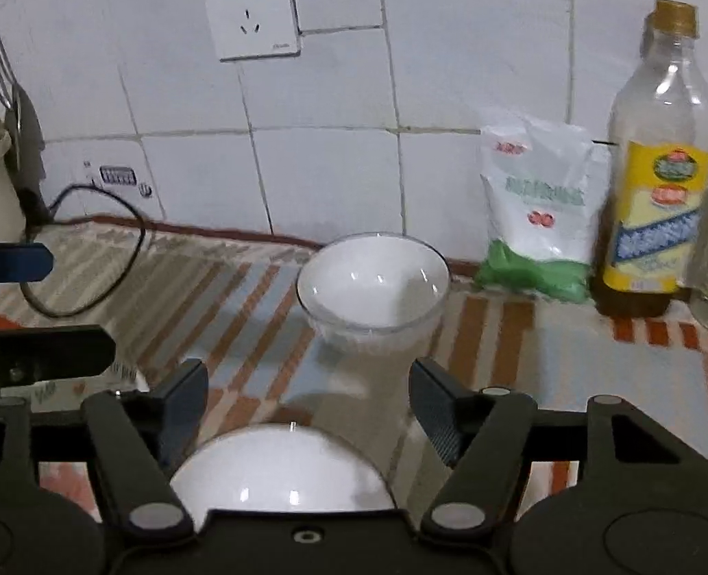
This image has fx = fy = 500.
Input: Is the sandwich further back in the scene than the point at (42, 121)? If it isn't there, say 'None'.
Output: None
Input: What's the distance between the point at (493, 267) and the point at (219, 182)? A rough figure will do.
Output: 12 inches.
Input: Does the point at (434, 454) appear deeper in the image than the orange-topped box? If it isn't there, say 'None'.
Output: None
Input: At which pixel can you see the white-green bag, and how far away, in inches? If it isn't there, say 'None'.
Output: (535, 210), 16 inches
